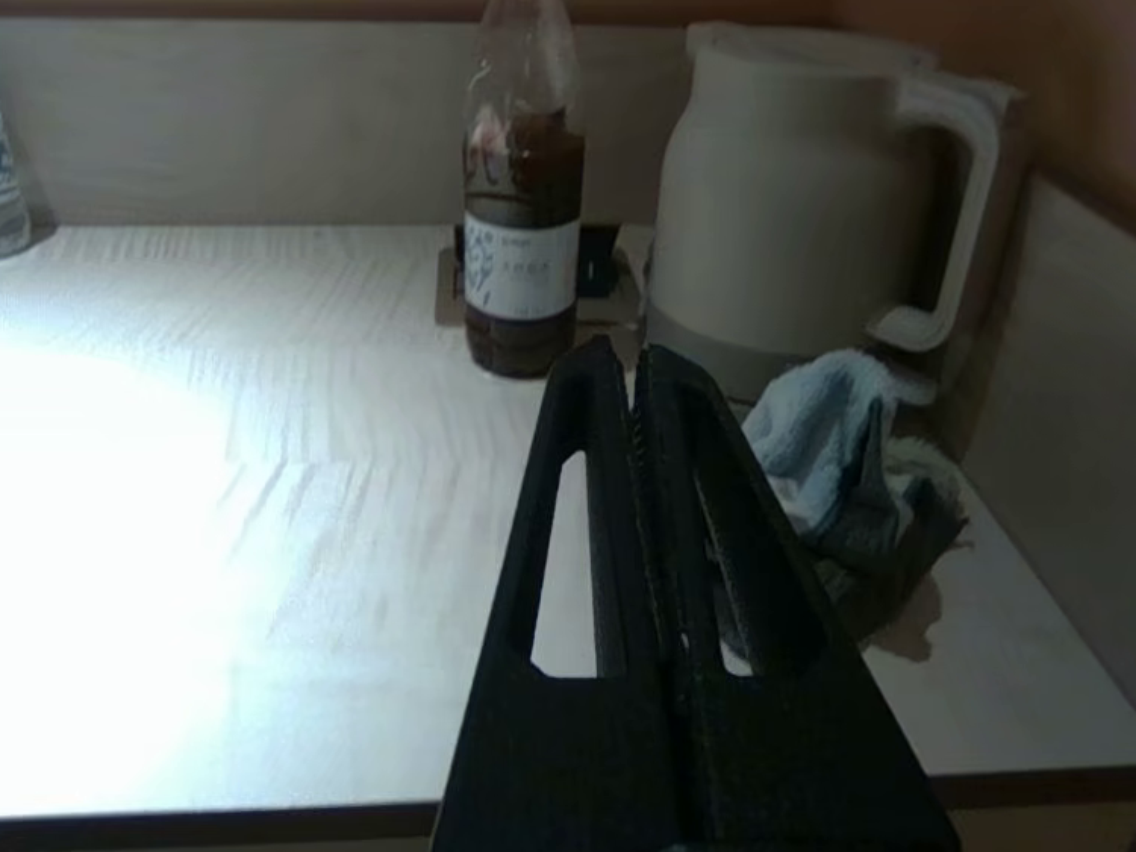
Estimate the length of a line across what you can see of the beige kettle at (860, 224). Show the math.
True span ≈ 16.8 cm
Edges: (659, 198), (987, 242)
Span in pixels = √((987 - 659)² + (242 - 198)²) = 331 px
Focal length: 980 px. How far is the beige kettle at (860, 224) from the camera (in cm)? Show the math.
Depth = focal length × true span / span in pixels = 980 × 16.8 / 331 = 49.7 cm
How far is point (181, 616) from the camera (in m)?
0.390
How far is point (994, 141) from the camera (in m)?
0.401
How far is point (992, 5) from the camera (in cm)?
47.6
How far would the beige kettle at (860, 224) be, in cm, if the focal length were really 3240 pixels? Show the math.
Depth = focal length × true span / span in pixels = 3240 × 16.8 / 331 = 164.4 cm
